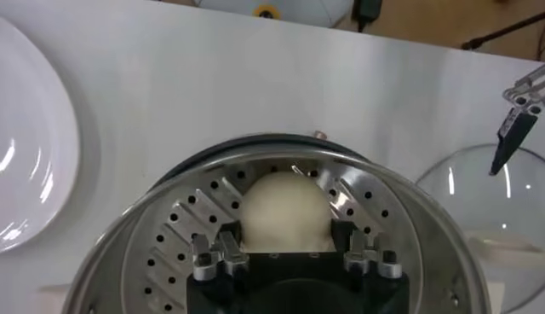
In camera coordinates, the baozi at (284, 210) has a depth of 230 mm.
The straight-line distance between the baozi at (284, 210) and point (165, 259) is 119 mm.
The camera depth at point (91, 241) is 387 mm.
Behind point (165, 259), at a greater camera distance, sits point (50, 207), by 107 mm.
